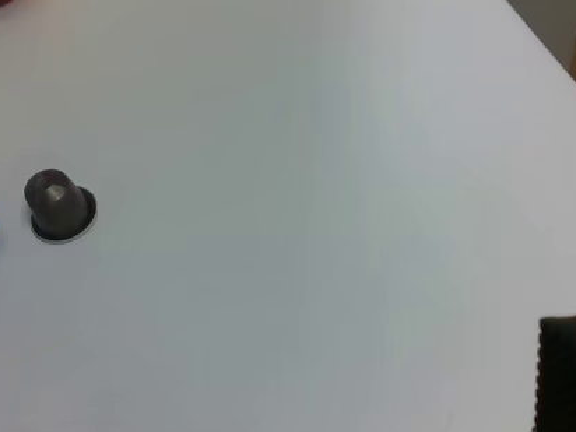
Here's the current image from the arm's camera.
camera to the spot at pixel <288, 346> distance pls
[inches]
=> 16.8 in.
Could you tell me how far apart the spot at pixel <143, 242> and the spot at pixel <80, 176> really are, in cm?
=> 6.7 cm.
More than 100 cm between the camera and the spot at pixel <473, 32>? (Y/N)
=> N.
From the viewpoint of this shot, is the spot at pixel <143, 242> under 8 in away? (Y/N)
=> N.
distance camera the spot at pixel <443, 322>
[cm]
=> 42.8 cm.
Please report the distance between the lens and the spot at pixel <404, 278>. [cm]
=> 44.5 cm.
